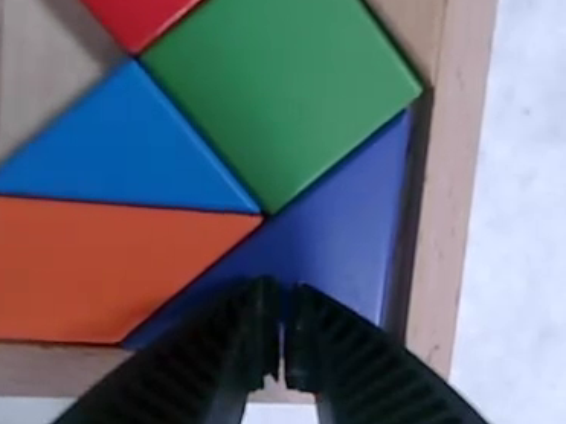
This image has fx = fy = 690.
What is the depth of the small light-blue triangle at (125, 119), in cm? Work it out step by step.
True size ≈ 2.4 cm
Edges: (119, 204), (130, 61)
Size in pixels = √((130 - 119)² + (204 - 61)²) = 143 px
Distance from the camera = focal length × true size / size in pixels = 690 × 2.4 / 143 = 11.6 cm
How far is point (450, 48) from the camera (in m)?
0.12
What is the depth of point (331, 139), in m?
0.12
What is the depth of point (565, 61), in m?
0.13
